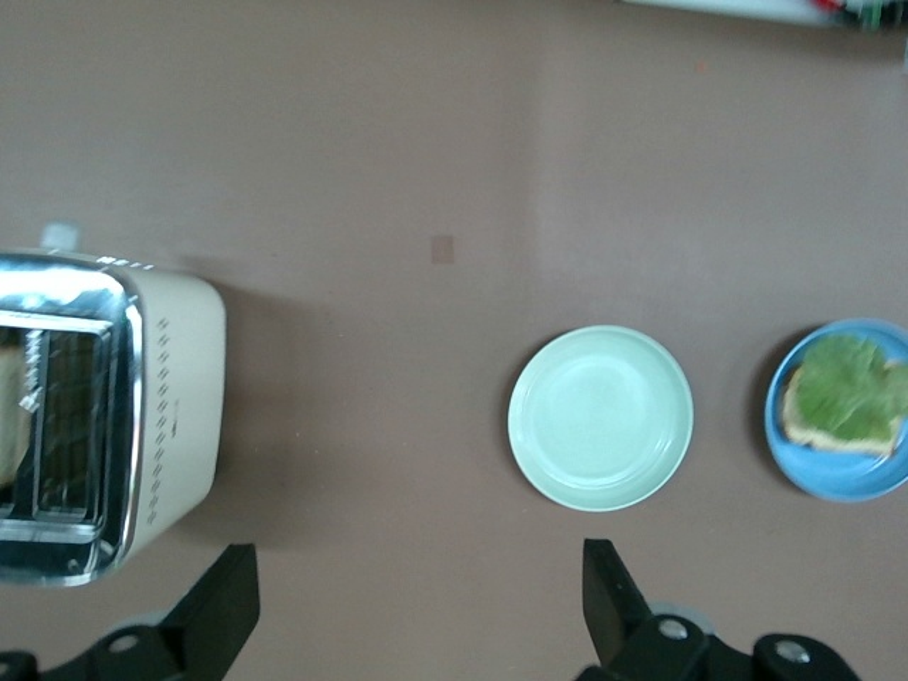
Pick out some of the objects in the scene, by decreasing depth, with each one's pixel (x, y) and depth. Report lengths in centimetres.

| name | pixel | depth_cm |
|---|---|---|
| blue plate | [840, 477] | 60.8 |
| light green plate | [602, 417] | 59.7 |
| bread slice | [795, 427] | 59.2 |
| green lettuce leaf | [847, 389] | 57.3 |
| bread slice | [14, 420] | 40.1 |
| white and chrome toaster | [112, 369] | 39.9 |

